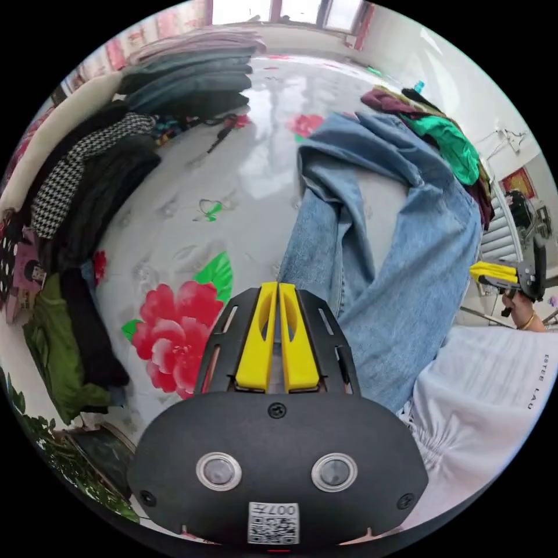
- Next, the distance between point x=147, y=260 and point x=199, y=308. Measure in cm. A rough figure will do. Spell it out.
- Thirteen centimetres
- For this image, determine the depth of point x=237, y=201. Measure in cm. A rough figure will do. Spell it out.
- Twenty-five centimetres
- How far away from the viewer does point x=143, y=348 sit? Measure in cm. A rough figure will do. Spell it out.
- Twenty-one centimetres
- Give me the depth of point x=187, y=210. Measure in cm. A rough figure will do. Spell it out.
- Twenty-four centimetres
- Distance of point x=155, y=243 from the lens? Measure in cm. A rough figure will do. Spell it out.
- Twenty-three centimetres
